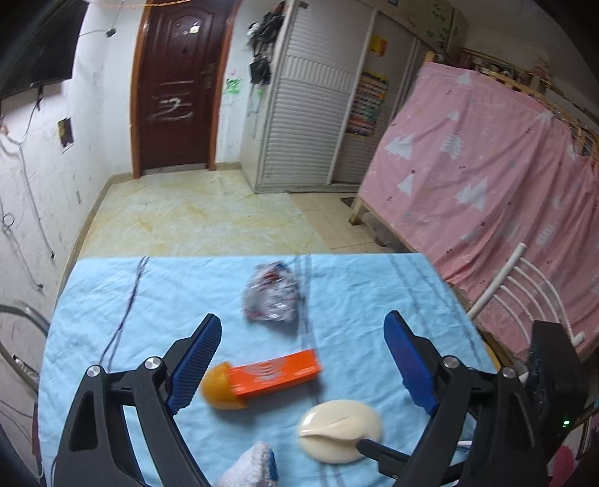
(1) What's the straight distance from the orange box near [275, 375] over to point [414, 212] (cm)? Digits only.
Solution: 147
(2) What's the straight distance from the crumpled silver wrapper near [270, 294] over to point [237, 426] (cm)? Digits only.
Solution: 13
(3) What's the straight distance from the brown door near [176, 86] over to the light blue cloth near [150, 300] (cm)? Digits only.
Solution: 229
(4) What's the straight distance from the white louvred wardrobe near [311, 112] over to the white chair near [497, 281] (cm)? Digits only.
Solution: 178
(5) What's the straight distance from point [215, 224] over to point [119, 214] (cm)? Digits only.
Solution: 87
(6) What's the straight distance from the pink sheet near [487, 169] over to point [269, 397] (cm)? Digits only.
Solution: 149
